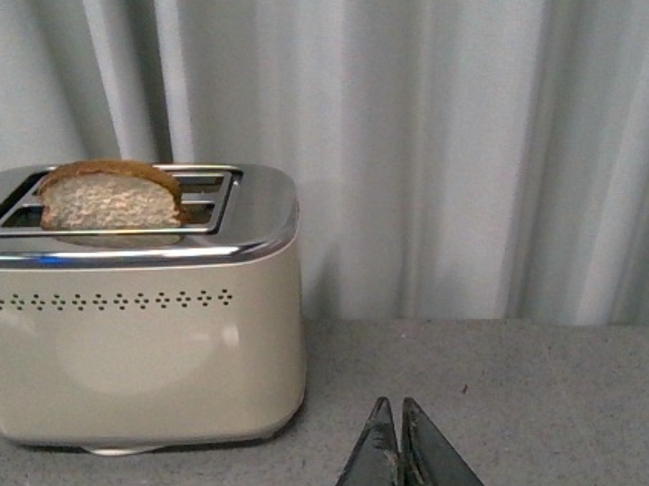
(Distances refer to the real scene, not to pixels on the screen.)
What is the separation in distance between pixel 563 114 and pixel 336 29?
0.735ft

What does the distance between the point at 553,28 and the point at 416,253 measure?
0.805 feet

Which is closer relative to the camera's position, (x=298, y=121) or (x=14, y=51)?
(x=14, y=51)

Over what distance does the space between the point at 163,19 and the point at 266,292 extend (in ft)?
0.846

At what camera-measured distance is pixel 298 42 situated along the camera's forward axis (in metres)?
0.538

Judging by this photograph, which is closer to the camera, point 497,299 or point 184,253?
point 184,253

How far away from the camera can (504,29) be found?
0.500 meters

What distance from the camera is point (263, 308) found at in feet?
1.337

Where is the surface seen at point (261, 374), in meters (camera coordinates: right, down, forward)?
(-0.045, 0.095, 0.433)

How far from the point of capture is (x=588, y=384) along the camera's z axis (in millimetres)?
533

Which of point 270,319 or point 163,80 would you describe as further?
point 163,80

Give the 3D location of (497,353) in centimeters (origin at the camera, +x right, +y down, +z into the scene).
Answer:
(16.5, 10.6, 57.7)

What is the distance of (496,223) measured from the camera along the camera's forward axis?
22.76 inches

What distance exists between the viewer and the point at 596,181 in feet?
1.878

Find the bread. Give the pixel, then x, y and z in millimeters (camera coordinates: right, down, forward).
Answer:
(111, 198), at (-138, -29, 398)

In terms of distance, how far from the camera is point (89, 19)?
0.507 meters

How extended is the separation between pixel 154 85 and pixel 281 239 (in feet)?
0.812

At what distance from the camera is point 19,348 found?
0.408 metres
